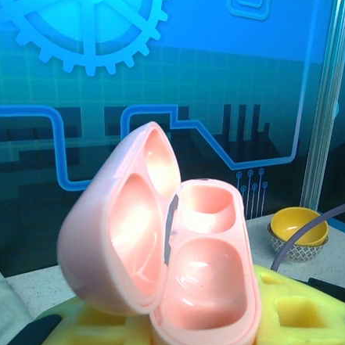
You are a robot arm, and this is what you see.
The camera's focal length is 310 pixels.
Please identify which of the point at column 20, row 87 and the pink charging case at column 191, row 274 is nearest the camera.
pink charging case at column 191, row 274

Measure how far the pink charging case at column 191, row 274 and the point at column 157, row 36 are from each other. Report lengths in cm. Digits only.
56.7

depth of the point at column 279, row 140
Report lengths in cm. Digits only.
77.1

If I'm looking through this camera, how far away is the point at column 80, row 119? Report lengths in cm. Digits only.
54.2

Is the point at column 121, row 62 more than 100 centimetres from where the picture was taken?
No.

